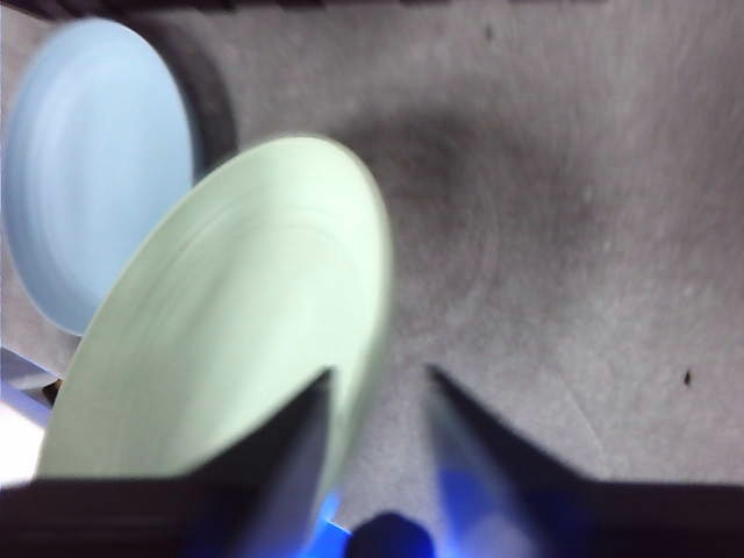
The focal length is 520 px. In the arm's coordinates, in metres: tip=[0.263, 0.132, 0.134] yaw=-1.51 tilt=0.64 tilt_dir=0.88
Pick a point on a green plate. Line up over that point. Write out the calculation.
Green plate: at (233, 326)
Spot straight below the gripper: (518, 358)
Error right in the picture ~ -0.106 m
Error up in the picture ~ 0.013 m
Picture right, in the arm's axes = (cos(yaw), sin(yaw)) = (cos(-1.51), sin(-1.51)) = (0.061, -0.998)
Picture up, in the arm's axes = (-sin(yaw), cos(yaw)) = (0.998, 0.061)
Move = error right * picture right + error up * picture up = -0.106 * (0.061, -0.998) + 0.013 * (0.998, 0.061) = (0.007, 0.107) m
Target = tip + move = (0.263, 0.132) + (0.007, 0.107) = (0.270, 0.239) m
Length of the move = sqrt(0.007**2 + 0.107**2) = 0.107 m
Lined up before the move (within 0.02 m)? 0.107 >= 0.02, so no
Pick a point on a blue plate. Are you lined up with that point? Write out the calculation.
Blue plate: at (93, 162)
Spot straight below the gripper: (518, 358)
Error right in the picture ~ -0.295 m
Error up in the picture ~ 0.121 m
Picture right, in the arm's axes = (cos(yaw), sin(yaw)) = (cos(-1.51), sin(-1.51)) = (0.061, -0.998)
Picture up, in the arm's axes = (-sin(yaw), cos(yaw)) = (0.998, 0.061)
Move = error right * picture right + error up * picture up = -0.295 * (0.061, -0.998) + 0.121 * (0.998, 0.061) = (0.103, 0.302) m
Target = tip + move = (0.263, 0.132) + (0.103, 0.302) = (0.366, 0.434) m
Length of the move = sqrt(0.103**2 + 0.302**2) = 0.319 m
Lined up (within 0.02 m)? 0.319 >= 0.02, so no
